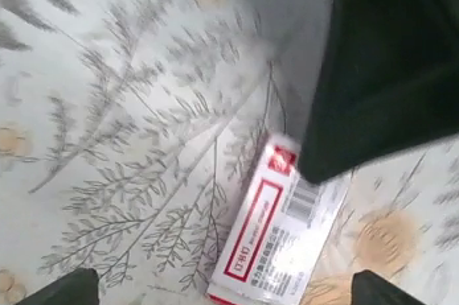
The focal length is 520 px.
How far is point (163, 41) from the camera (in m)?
0.22
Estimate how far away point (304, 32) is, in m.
0.22
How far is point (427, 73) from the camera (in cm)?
16.2
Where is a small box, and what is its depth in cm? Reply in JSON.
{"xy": [286, 215], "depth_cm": 21.6}
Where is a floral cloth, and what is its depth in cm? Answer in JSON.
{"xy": [53, 73], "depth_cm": 21.5}
